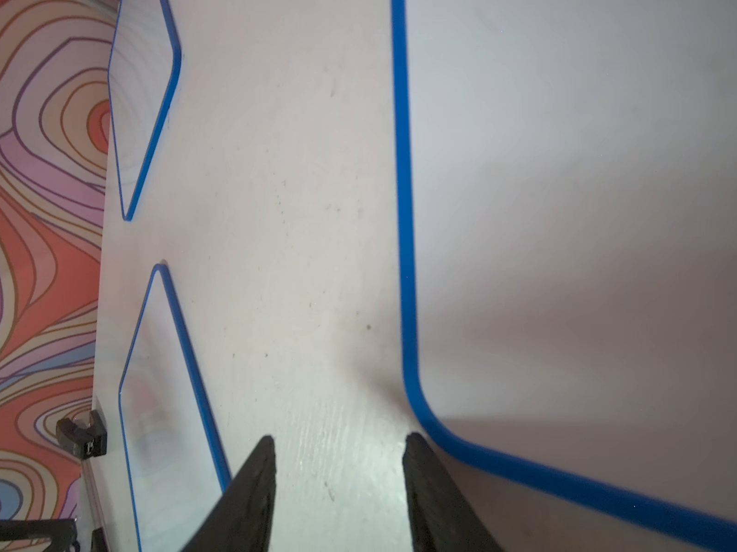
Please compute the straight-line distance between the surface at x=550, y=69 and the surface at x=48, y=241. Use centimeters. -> 70.1cm
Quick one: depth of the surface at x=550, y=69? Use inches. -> 3.3in
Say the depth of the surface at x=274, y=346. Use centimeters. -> 15.9cm
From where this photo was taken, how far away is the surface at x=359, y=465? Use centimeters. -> 12.2cm
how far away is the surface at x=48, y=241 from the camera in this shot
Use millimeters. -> 474mm
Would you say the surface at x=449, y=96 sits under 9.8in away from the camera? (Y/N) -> Y
